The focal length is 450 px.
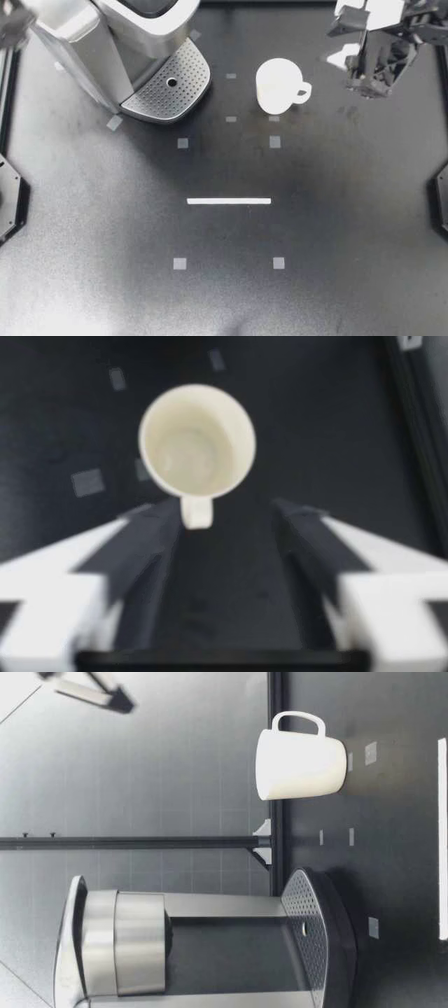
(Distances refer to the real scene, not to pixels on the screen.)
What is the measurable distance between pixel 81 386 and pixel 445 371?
33.8cm

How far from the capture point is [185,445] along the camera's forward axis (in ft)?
1.218

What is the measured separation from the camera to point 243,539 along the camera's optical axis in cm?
38.3

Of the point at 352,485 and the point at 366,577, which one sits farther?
the point at 352,485

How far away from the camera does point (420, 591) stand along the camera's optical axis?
0.211 ft

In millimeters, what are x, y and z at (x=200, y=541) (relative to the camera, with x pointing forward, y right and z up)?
(376, -18, -26)

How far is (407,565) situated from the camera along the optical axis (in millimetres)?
72

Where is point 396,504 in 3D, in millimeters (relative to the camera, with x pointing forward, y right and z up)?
(416, 163, 7)

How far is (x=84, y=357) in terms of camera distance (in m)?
0.373

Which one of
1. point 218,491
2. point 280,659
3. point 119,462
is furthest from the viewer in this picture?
point 119,462

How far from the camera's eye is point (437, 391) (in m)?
0.435

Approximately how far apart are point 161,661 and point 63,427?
13.22 inches

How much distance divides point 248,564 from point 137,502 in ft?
0.356

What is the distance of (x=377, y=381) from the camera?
0.421m

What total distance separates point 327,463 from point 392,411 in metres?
0.087

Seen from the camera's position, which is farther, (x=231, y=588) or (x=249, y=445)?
(x=231, y=588)

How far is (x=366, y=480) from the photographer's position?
0.411 m

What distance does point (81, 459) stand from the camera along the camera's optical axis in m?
0.361

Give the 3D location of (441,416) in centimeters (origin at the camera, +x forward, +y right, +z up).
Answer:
(43.5, 21.5, 9.3)

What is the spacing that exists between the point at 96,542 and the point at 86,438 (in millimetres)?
298

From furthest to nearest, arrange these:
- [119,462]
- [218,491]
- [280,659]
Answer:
[119,462] > [218,491] > [280,659]

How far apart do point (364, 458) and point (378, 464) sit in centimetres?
1.4

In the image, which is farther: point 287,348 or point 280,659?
point 287,348
